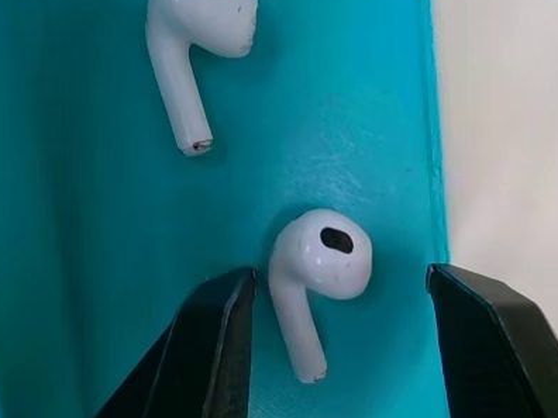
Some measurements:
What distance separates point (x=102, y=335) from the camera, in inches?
4.4 inches.
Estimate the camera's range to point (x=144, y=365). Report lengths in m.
0.068 meters.
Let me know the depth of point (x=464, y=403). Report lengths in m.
0.079 meters.
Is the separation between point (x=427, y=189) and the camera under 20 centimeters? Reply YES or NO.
YES.
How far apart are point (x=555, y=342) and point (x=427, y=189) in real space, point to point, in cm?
5.5 centimeters.
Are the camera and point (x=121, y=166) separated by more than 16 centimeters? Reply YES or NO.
NO.
